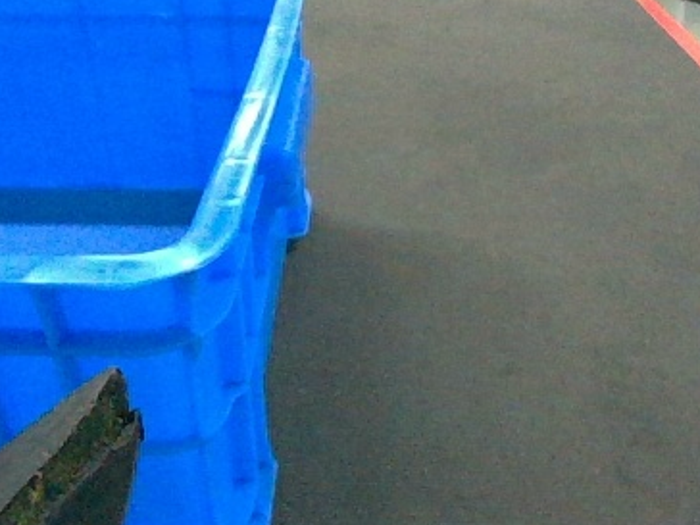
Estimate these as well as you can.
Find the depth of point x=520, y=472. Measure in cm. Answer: Roughly 37 centimetres
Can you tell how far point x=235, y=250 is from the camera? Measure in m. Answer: Roughly 0.25 metres
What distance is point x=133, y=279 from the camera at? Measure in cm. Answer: Roughly 21 centimetres
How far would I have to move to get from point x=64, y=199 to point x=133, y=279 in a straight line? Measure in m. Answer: Roughly 0.37 metres
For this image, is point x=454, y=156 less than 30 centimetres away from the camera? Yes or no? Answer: No
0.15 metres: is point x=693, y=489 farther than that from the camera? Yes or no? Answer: Yes
